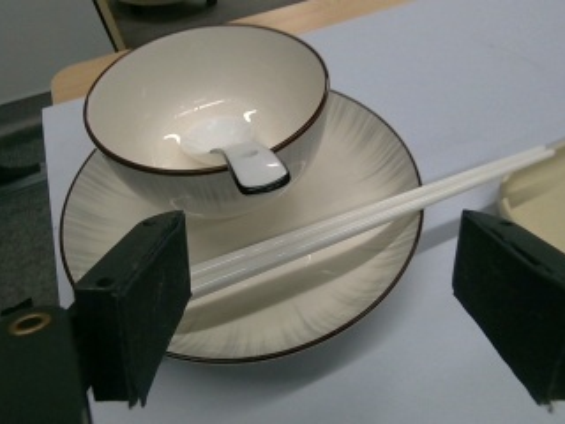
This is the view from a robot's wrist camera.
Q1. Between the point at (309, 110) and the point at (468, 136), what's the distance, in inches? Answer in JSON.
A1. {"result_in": 4.8}

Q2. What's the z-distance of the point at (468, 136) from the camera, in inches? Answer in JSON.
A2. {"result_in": 10.0}

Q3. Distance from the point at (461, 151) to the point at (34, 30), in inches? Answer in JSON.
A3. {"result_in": 49.2}

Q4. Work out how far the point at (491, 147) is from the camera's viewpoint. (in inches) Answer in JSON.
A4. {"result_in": 9.7}

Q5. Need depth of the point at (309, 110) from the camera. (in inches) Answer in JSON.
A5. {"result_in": 7.8}

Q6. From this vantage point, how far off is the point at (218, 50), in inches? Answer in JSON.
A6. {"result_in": 8.5}

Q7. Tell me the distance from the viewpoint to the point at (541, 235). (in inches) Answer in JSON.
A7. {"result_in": 8.0}

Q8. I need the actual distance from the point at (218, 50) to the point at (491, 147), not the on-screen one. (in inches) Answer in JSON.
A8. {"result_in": 7.1}

